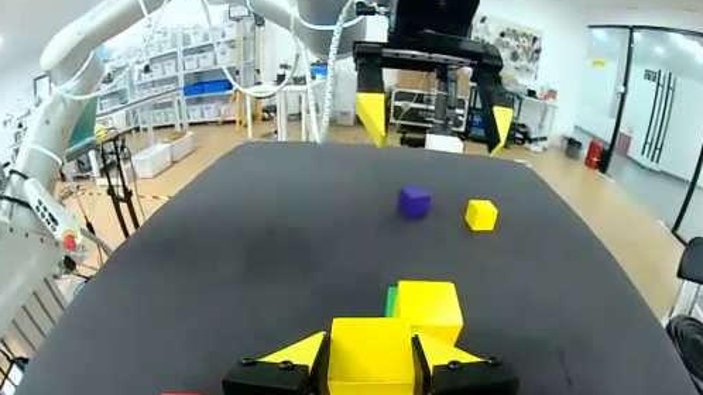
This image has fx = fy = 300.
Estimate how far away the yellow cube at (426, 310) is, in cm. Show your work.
Physical size ~ 3.3 cm
Edges: (394, 309), (462, 313)
Size in the image = sqrt((462 - 394)**2 + (313 - 309)**2) = 68 px
Depth = focal length * physical size / size in the image = 300 * 3.3 / 68 = 14.6 cm
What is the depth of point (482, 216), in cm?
36.3
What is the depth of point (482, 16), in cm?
325.2
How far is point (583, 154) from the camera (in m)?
3.75
